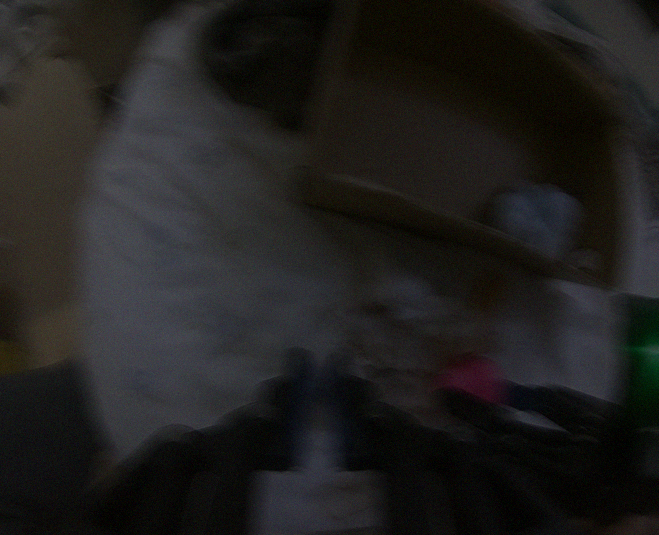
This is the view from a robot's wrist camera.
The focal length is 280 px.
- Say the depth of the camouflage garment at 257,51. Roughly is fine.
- 7 in.
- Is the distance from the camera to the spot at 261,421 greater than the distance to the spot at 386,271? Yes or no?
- No.
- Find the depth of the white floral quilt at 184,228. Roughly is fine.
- 7 in.
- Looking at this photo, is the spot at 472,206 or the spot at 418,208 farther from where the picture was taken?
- The spot at 472,206.
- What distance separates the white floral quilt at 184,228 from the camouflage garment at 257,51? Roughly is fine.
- 6 in.
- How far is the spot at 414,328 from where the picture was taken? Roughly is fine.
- 7 in.
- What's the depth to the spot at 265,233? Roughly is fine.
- 7 in.
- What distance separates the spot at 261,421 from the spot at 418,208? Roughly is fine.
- 4 in.
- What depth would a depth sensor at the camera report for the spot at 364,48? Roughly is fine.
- 8 in.
